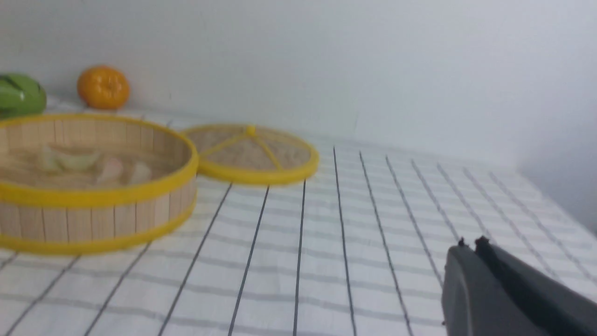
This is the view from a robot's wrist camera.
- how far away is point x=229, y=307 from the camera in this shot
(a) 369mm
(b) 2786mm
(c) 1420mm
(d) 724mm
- (a) 369mm
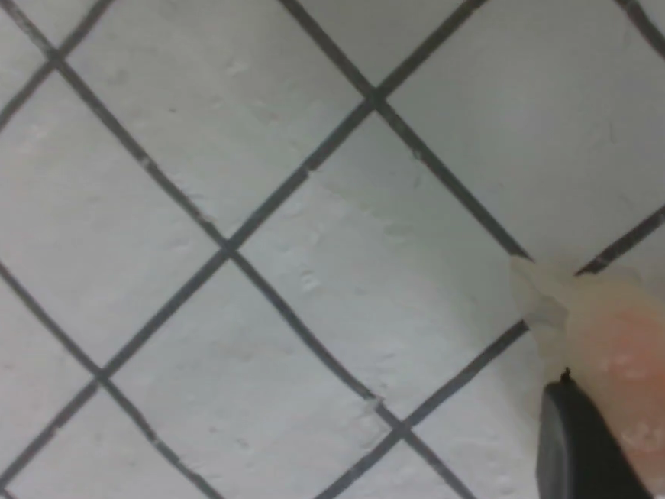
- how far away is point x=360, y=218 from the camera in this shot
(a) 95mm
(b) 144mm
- (b) 144mm
